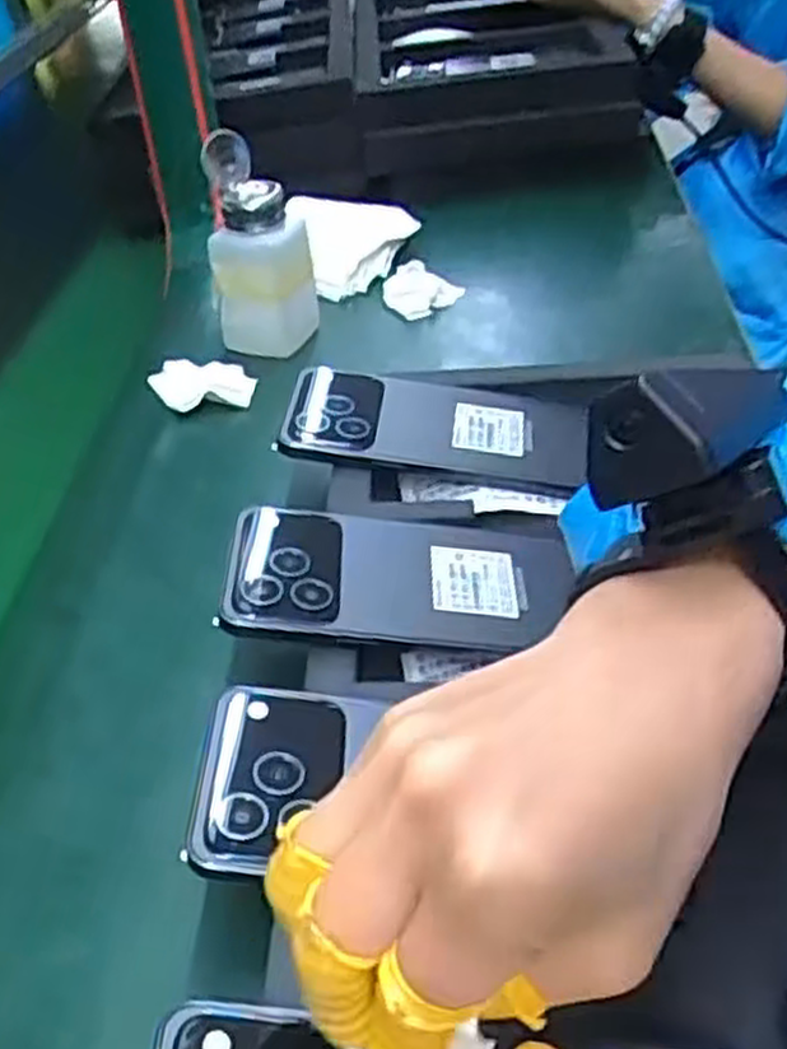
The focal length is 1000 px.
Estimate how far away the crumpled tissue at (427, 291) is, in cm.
69.9
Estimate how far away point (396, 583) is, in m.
0.422
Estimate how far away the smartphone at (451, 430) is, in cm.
52.1
